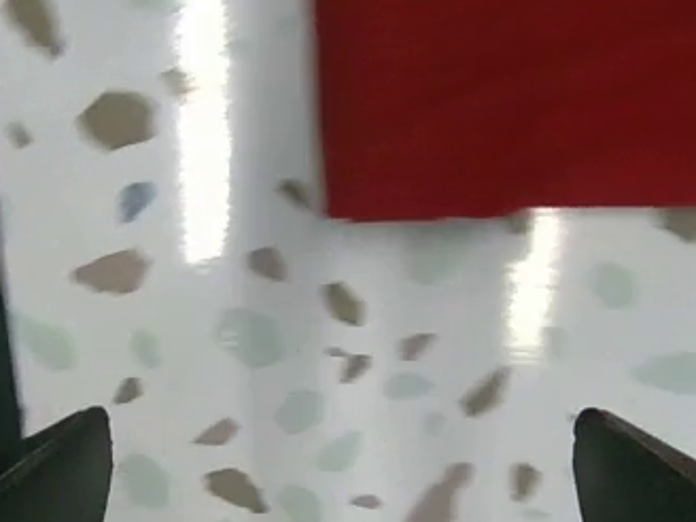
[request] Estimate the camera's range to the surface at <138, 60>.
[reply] 20.8 centimetres
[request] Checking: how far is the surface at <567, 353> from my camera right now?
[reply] 22.7 centimetres
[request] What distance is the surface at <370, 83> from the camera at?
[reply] 20.6 centimetres
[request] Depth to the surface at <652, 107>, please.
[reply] 20.2 centimetres
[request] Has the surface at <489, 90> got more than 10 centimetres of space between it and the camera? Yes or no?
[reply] yes
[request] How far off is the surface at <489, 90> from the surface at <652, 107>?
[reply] 3.9 centimetres
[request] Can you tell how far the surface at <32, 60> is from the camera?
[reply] 20.9 centimetres
